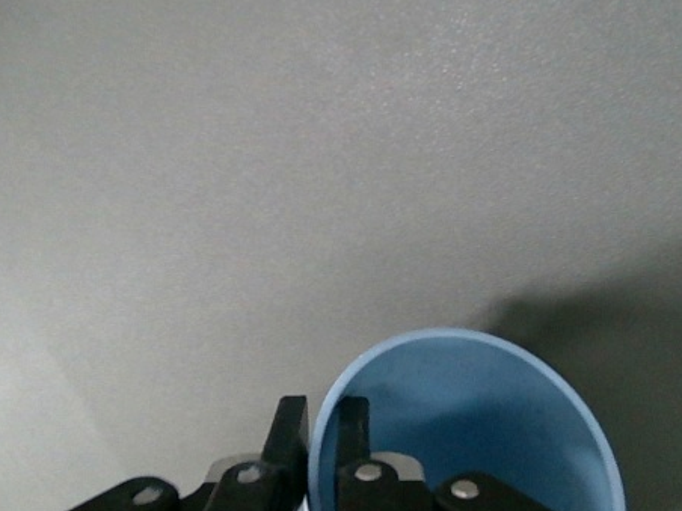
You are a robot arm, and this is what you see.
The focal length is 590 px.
<question>How far apart are point [293, 445] and the cup at pixel [479, 416] in real space, point to point? (Unit: millimetres) No need to be exact. Tell me briefly.</question>
<answer>It's about 72 mm.</answer>
<question>How far apart are point [154, 311] and point [35, 253] in real space, point to point? (Unit: millimetres) No need to be exact. Tell me briefly.</question>
<answer>It's about 101 mm.</answer>
<question>How far apart are point [316, 5] and point [71, 17] in real space, point to point? (Unit: millimetres) No need to be exact. Tell me briefly.</question>
<answer>It's about 131 mm.</answer>
<question>How far apart are point [122, 107] and point [625, 165] in real space, point to point? (Unit: millimetres) No need to be exact. Tell me briefly.</question>
<answer>It's about 204 mm.</answer>
<question>Quick one: point [71, 17] or point [35, 253], which is farther out from the camera? Tell me briefly.</question>
<answer>Point [35, 253] is further.</answer>
<question>What's farther from the viewpoint: point [154, 311] or the cup at pixel [479, 416]? Tell me briefly.</question>
<answer>It's point [154, 311].</answer>
